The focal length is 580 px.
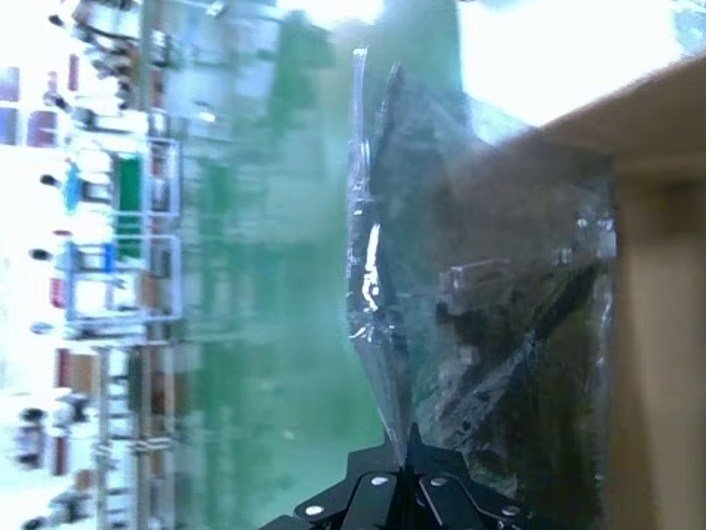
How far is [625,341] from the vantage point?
37.8 centimetres

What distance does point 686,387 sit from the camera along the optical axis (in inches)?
13.40

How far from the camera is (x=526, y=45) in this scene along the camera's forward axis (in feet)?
1.523

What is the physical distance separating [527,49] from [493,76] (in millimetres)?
45

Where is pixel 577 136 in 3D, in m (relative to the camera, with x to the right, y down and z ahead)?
(0.099, -0.056, 0.248)

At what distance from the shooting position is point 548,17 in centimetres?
44.1

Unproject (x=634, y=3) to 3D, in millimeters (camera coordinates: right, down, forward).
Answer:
(190, -176, 372)

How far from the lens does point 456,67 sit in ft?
1.831

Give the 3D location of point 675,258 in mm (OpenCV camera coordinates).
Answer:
(197, -4, 345)

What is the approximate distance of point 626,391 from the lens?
1.226ft

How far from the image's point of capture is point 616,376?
381 millimetres

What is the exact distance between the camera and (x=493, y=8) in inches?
19.72

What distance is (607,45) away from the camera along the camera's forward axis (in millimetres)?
391

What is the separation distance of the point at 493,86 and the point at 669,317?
0.835ft
